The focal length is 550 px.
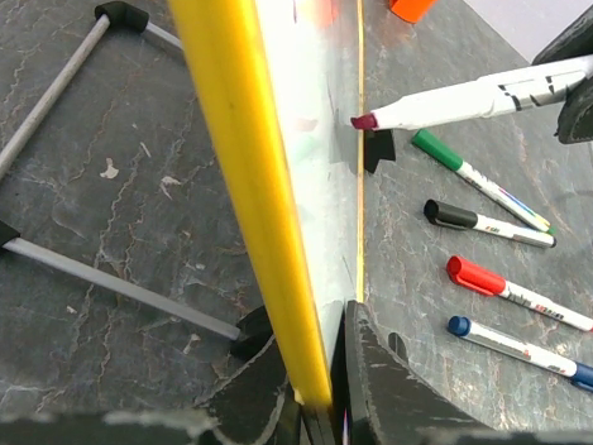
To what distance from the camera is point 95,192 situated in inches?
8.36

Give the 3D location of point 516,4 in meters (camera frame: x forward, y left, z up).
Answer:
(0.712, -0.290, 0.287)

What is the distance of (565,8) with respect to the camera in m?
0.697

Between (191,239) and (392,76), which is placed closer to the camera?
(191,239)

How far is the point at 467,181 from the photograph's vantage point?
396 mm

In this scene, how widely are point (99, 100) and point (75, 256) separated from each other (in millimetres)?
79

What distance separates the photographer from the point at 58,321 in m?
0.177

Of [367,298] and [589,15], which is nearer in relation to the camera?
[589,15]

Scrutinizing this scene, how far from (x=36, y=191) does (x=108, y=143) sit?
4.0cm

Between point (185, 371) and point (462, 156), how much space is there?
30.5cm

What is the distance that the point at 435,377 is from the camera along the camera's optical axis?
0.848 ft

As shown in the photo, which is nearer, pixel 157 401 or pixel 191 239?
pixel 157 401

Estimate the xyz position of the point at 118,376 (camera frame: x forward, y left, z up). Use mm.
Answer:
(176, 56, -49)

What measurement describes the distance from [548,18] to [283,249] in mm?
773

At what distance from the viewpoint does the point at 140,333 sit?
0.189 metres

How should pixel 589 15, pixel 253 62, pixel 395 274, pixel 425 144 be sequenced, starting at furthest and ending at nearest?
1. pixel 425 144
2. pixel 395 274
3. pixel 589 15
4. pixel 253 62

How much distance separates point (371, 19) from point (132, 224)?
34.0 cm

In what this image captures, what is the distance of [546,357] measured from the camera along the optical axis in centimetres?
30.8

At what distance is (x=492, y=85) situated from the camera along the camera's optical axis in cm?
12.8

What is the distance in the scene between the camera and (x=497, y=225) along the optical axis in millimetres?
367

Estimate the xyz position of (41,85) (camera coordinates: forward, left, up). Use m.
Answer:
(0.228, 0.102, 0.055)

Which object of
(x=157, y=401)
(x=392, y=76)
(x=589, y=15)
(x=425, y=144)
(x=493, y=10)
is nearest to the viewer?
(x=589, y=15)

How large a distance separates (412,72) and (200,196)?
0.927ft
